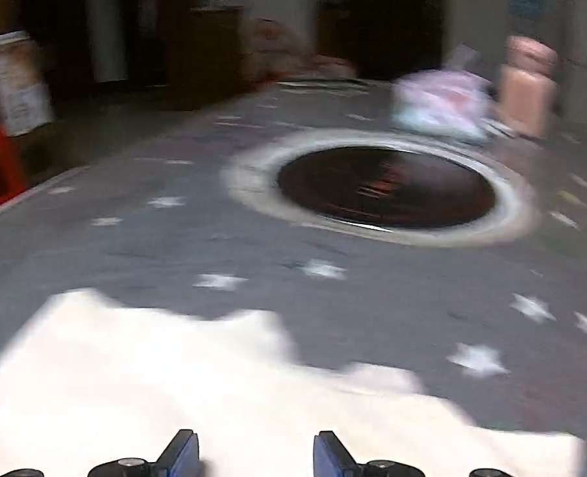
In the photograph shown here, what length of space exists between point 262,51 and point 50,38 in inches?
82.62

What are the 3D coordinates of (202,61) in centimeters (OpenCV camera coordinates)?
(-71.2, -148.6, 377.1)

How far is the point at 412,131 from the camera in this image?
0.649 m

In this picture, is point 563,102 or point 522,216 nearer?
point 522,216

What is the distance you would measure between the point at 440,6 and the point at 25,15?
3948 mm

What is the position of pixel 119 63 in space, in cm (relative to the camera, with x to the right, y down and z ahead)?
(-170.9, -185.1, 450.2)

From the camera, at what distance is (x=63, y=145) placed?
221.1cm

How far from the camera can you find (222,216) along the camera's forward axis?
1.319 feet

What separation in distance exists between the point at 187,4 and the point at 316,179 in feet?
11.812

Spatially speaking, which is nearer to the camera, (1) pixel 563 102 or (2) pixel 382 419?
(2) pixel 382 419

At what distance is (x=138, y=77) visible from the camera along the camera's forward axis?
438.6 cm

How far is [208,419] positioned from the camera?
0.183 metres

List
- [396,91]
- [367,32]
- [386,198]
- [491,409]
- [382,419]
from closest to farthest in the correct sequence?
[382,419] < [491,409] < [386,198] < [396,91] < [367,32]

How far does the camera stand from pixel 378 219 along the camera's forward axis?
0.404 meters

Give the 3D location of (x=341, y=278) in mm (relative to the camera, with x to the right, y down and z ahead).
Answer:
(31, 26, 315)

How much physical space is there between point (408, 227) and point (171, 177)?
0.816 ft

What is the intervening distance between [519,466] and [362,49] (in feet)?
16.028

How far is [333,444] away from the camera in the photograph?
115 millimetres

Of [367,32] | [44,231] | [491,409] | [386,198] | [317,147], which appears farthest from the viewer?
[367,32]

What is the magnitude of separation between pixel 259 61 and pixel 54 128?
2438mm

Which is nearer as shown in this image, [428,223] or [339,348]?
[339,348]

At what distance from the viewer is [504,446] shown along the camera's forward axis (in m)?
0.164

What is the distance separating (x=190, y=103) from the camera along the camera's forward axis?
12.534 feet
